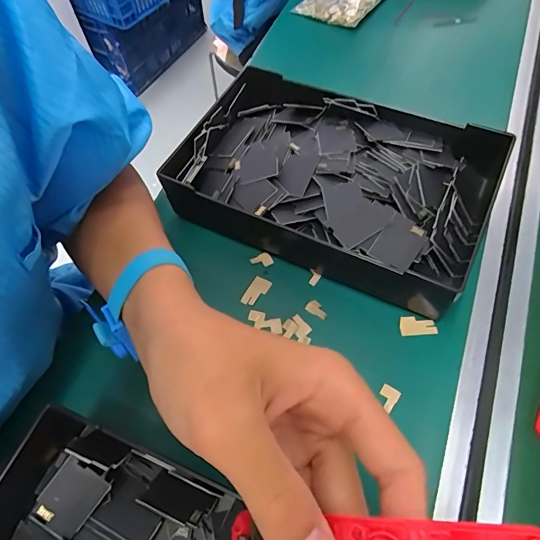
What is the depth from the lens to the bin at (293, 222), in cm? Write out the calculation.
Edge pixels: (185, 137), (478, 247)
Physical size across the view ≈ 27.7 cm
Apparent size = √((478 − 185)² + (247 − 137)²) = 313 px
Focal length ≈ 410 px
Depth = focal length × physical size / apparent size = 410 × 27.7 / 313 = 36.3 cm
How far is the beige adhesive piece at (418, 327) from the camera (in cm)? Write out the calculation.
Edge pixels: (399, 327), (436, 326)
Physical size across the view ≈ 2.9 cm
Apparent size = √((436 − 399)² + (327 − 326)²) = 37 px
Depth = focal length × physical size / apparent size = 410 × 2.9 / 37 = 32.1 cm
